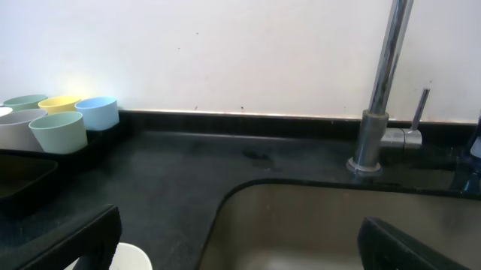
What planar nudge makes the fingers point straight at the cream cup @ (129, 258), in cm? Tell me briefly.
Approximately 7.9 cm to the left and 8.5 cm down.

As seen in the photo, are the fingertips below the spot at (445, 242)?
No.

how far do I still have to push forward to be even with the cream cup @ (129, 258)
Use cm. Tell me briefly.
I'd say 3.8 cm.

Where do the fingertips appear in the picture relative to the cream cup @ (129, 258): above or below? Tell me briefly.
In the picture, the fingertips are above the cream cup @ (129, 258).

